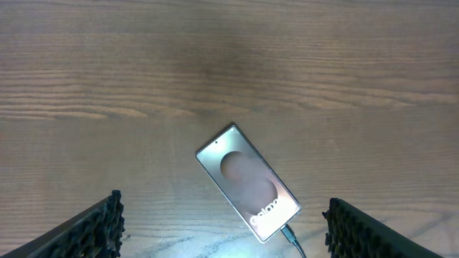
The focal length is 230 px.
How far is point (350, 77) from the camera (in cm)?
39.8
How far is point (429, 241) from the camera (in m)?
0.359
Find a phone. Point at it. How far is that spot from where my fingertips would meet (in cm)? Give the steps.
Where the fingertips would meet: pixel (228, 211), depth ≈ 9.5 cm
Phone: pixel (263, 201), depth ≈ 34.5 cm
Ahead = object depth - fingertip depth = 34.5 - 9.5 = 25.0 cm
Right of the fingertips ≈ 4.9 cm
Down from the fingertips ≈ 7.4 cm
Total distance = √(ahead² + right² + down²) = √(25.0² + 4.9² + 7.4²) = 26.5 cm
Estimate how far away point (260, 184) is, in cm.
34.9
